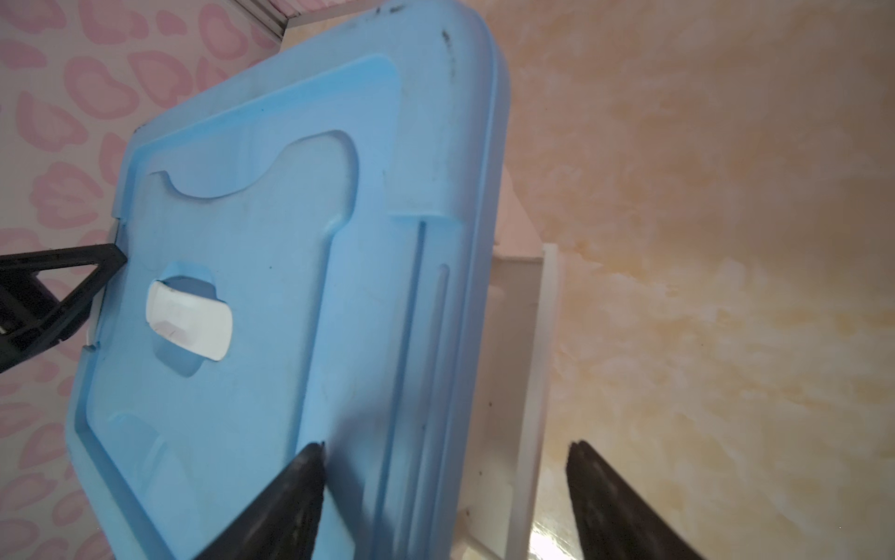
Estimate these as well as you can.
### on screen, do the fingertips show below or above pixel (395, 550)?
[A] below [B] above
[B]

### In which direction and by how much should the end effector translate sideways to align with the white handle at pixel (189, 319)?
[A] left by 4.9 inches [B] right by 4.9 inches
[A]

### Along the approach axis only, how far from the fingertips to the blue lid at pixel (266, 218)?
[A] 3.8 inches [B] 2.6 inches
[B]

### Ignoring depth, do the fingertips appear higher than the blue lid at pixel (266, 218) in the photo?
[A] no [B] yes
[A]

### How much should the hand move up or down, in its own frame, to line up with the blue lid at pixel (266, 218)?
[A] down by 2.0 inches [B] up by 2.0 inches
[B]

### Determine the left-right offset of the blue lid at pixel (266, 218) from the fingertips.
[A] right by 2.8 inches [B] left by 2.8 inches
[B]

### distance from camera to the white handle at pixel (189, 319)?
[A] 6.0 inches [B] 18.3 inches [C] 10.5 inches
[A]

